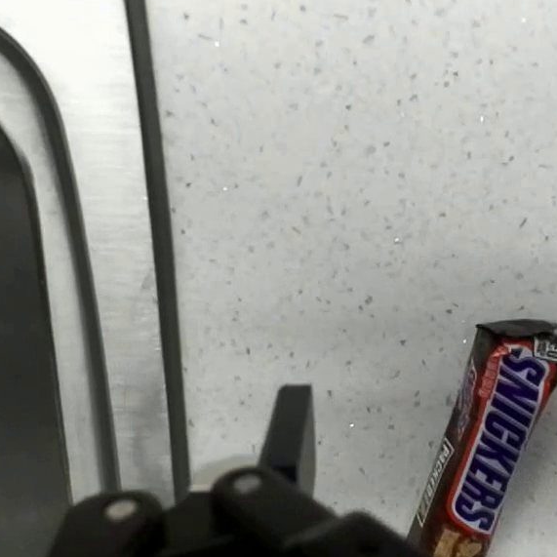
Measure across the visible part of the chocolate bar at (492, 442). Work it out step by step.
Actual size ≈ 3.0 cm
Edges: (449, 423), (520, 454)
Apparent size = sqrt((520 - 449)^2 + (454 - 423)^2) = 77 px
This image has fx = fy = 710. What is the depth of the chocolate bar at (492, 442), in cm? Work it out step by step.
Distance from the camera = focal length * actual size / apparent size = 710 * 3.0 / 77 = 27.7 cm
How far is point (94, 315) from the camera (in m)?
0.273
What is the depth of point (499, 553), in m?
0.307
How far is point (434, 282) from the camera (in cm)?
27.1
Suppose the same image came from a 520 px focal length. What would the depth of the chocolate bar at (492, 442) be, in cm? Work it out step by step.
Distance from the camera = focal length * actual size / apparent size = 520 * 3.0 / 77 = 20.3 cm
